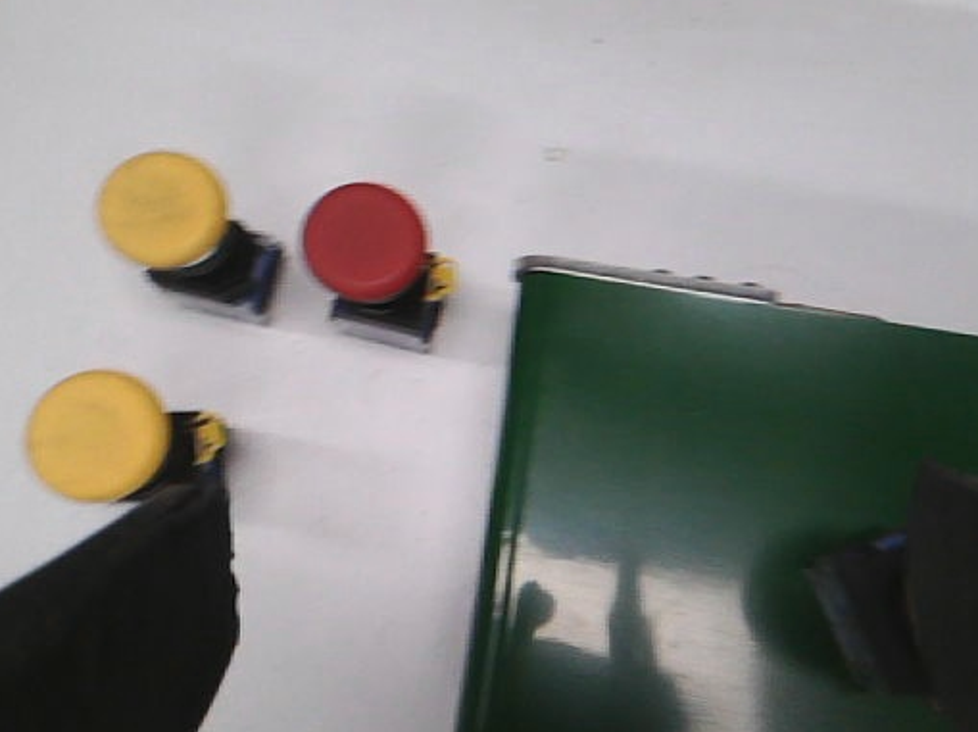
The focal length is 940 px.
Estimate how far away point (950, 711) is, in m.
0.09
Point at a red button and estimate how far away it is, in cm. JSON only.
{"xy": [366, 239], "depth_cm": 28.6}
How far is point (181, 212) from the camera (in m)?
0.28
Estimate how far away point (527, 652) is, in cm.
25.6
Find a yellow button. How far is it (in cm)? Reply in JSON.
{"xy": [160, 200], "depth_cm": 28.6}
